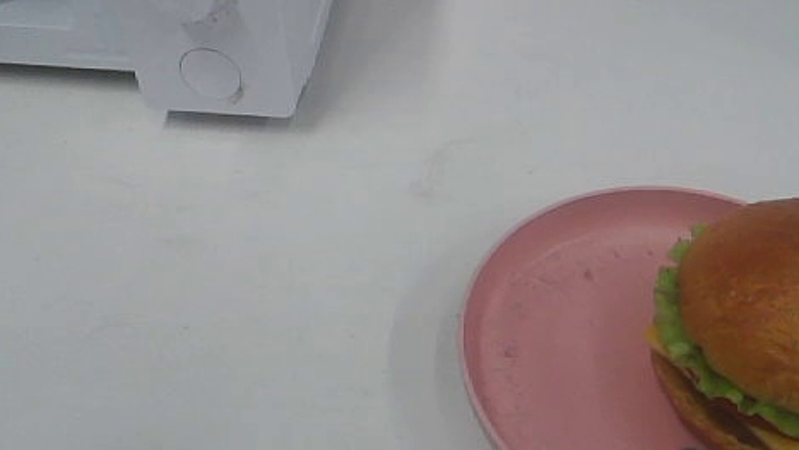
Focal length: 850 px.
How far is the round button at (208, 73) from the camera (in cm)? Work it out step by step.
True span ~ 3.5 cm
Edges: (182, 73), (240, 73)
Span in pixels = 240 - 182 = 58 px
Distance from the camera = focal length * true span / span in pixels = 850 * 3.5 / 58 = 51.3 cm
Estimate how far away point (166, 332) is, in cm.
43.3
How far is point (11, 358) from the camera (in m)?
0.424
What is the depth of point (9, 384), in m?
0.414
